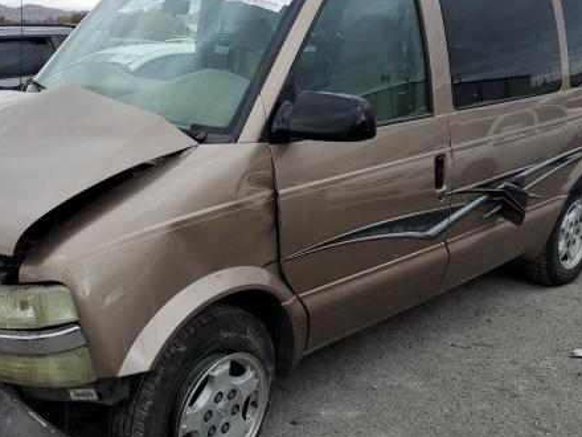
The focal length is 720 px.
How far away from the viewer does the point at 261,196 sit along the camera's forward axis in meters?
2.77

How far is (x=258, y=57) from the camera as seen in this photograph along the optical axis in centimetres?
292

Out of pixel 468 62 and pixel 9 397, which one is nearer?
pixel 9 397

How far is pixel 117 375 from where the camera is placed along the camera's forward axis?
2.33 metres

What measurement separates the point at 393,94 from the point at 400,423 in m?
1.51

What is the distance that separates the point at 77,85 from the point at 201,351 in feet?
4.08

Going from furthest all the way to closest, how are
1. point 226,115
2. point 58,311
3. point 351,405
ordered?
point 351,405 > point 226,115 > point 58,311

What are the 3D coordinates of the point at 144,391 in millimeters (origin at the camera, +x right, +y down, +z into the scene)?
(-509, 601, 2496)

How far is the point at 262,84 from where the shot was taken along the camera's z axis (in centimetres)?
285

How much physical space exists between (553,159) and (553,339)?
108cm

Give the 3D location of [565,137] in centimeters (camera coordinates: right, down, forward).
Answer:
(168, -50, 456)

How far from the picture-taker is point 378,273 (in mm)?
3407

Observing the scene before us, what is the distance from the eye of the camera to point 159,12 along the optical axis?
3.42m

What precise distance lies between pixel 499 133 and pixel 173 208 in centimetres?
218

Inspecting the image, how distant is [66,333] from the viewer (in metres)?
2.24

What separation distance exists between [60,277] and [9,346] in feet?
0.91

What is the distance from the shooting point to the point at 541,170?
174 inches

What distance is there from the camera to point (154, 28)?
3.37 metres

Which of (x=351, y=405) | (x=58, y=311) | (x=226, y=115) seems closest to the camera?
(x=58, y=311)

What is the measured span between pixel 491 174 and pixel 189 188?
204cm

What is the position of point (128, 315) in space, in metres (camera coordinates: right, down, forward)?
(-0.53, 0.32, 2.34)

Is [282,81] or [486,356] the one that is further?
[486,356]

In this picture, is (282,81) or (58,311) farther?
(282,81)
